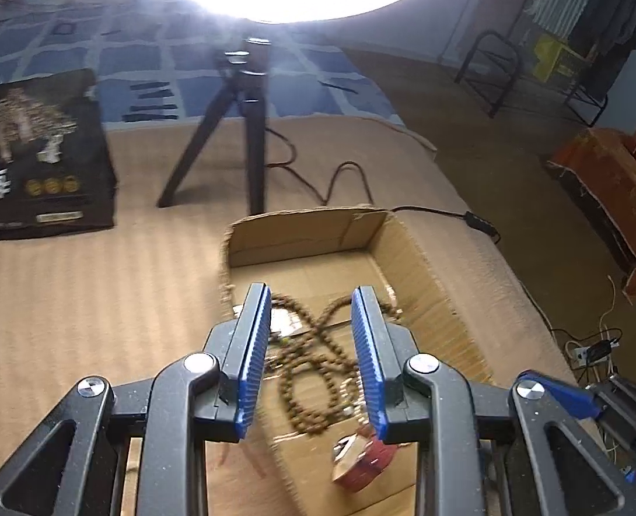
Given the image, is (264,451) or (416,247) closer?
(264,451)

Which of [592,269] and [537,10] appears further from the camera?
[537,10]

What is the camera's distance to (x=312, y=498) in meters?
0.230

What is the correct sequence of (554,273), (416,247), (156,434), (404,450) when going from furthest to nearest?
(554,273)
(416,247)
(404,450)
(156,434)

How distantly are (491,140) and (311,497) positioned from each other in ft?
5.198

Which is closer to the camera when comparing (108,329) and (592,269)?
(108,329)

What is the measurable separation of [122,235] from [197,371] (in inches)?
11.61

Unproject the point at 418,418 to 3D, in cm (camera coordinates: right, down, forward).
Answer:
(2.2, 3.7, 7.3)

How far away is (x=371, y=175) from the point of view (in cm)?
47.9

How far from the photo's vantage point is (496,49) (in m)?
1.670

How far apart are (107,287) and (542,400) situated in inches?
12.82

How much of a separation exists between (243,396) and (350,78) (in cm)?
72.2

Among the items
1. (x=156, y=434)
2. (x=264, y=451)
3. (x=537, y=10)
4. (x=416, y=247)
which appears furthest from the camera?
(x=537, y=10)

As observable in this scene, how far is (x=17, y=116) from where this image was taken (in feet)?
0.665

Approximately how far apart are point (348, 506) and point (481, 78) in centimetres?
234.3

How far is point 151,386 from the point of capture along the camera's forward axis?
0.250ft

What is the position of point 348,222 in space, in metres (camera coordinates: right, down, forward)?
(0.029, -0.034, 0.347)

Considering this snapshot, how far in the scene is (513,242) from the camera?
3.407ft

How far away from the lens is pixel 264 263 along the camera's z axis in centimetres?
34.3

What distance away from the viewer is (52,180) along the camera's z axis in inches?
10.08

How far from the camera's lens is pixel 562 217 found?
123.2cm

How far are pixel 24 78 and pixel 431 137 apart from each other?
130.4 cm

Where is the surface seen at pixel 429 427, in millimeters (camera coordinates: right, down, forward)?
(23, 36, 68)
